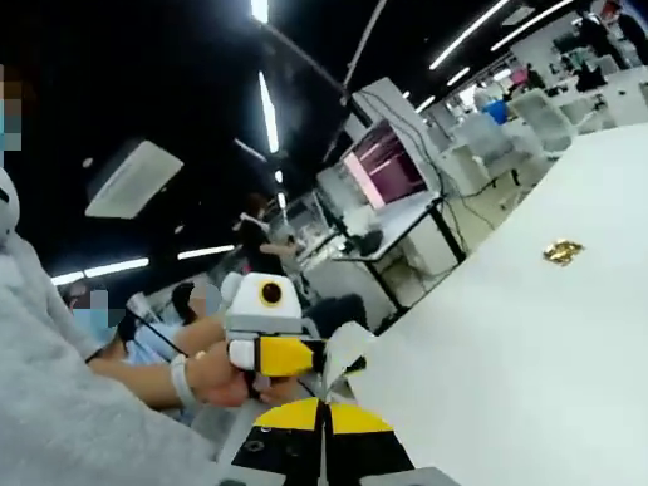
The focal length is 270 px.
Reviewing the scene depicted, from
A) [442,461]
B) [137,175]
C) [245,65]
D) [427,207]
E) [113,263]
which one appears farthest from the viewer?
[113,263]

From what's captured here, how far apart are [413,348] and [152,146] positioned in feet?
7.835

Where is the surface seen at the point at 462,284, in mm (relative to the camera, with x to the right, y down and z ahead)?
(267, 72, 457)

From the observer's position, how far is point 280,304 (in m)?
0.262

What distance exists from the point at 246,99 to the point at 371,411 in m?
3.257

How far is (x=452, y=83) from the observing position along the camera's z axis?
4.490m

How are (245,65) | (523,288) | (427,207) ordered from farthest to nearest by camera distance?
(245,65) > (427,207) > (523,288)

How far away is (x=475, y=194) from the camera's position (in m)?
3.112

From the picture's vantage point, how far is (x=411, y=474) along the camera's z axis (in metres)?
0.045

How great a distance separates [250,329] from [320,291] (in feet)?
5.170

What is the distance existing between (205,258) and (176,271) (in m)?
0.707

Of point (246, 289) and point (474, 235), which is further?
point (474, 235)

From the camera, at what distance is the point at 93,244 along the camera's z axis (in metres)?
2.680

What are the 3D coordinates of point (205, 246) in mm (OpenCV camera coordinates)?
(-2192, 24, 4591)

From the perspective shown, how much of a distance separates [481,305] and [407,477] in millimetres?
396

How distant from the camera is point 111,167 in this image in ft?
5.572

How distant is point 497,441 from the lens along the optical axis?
15.6 cm

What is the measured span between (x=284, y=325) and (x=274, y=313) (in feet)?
0.056

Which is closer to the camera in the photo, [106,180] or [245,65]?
[106,180]

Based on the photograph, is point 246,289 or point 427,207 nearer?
point 246,289

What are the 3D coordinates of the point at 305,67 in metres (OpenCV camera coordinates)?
(-0.036, -0.389, 0.490)

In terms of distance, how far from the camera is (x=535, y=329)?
9.46 inches

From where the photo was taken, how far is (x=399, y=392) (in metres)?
0.319
